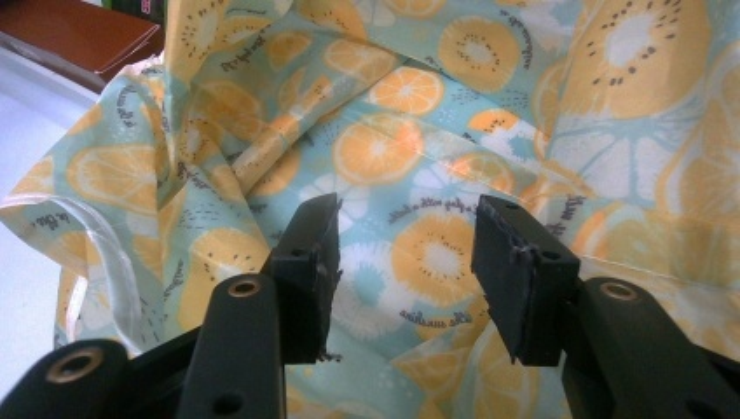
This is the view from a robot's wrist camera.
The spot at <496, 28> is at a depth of 20.1cm.
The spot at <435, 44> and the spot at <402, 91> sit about 3.4cm from each other.
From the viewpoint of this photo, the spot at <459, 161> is 21.0cm away.
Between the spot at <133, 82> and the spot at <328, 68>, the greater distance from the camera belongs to the spot at <328, 68>.
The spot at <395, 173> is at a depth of 21.3cm.
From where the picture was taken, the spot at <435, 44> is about 22.6cm away.
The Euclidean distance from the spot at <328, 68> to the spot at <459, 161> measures 10.3cm.
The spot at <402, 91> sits 24.3cm from the camera.
